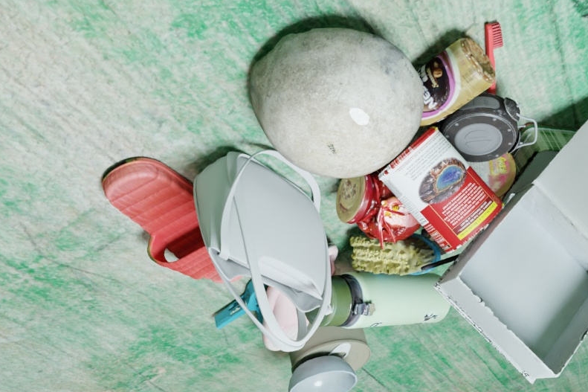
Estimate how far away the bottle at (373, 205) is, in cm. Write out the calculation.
Edges: (342, 179), (397, 241)
Actual size parallel to the image plane ≈ 10.1 cm
Size in pixels = √((397 - 342)² + (241 - 179)²) = 83 px
Focal length ≈ 680 px
Distance from the camera = focal length × actual size / size in pixels = 680 × 10.1 / 83 = 82.7 cm
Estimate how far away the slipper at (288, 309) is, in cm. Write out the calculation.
Edges: (332, 244), (274, 351)
Actual size parallel to the image plane ≈ 17.2 cm
Size in pixels = √((332 - 274)² + (351 - 244)²) = 122 px
Distance from the camera = focal length × actual size / size in pixels = 680 × 17.2 / 122 = 95.9 cm
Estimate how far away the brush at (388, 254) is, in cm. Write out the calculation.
Edges: (351, 254), (436, 257)
Actual size parallel to the image plane ≈ 11.3 cm
Size in pixels = √((436 - 351)² + (257 - 254)²) = 85 px
Distance from the camera = focal length × actual size / size in pixels = 680 × 11.3 / 85 = 90.4 cm
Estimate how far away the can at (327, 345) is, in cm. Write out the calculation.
Edges: (289, 353), (370, 355)
Actual size parallel to the image plane ≈ 13.0 cm
Size in pixels = √((370 - 289)² + (355 - 353)²) = 81 px
Distance from the camera = focal length × actual size / size in pixels = 680 × 13.0 / 81 = 109.1 cm
